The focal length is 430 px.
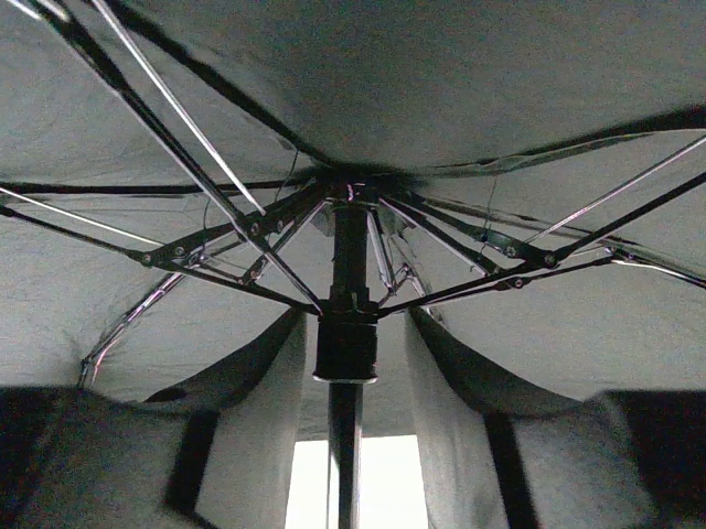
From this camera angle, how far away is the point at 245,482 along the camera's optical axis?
0.08 meters

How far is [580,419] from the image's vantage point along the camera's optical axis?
0.04 metres

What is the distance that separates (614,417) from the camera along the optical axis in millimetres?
36

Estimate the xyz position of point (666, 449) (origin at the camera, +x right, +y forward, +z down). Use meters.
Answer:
(0.025, 0.035, 0.015)

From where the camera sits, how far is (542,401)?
0.231 ft

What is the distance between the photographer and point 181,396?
7.7 centimetres

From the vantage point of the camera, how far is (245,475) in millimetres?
76

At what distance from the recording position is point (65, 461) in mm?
37

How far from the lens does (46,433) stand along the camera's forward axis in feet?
0.12

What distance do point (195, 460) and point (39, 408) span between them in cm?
2.5

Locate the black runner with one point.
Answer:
[345,347]

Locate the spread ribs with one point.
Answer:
[221,237]

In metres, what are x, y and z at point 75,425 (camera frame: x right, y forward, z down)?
(-0.025, 0.038, 0.014)
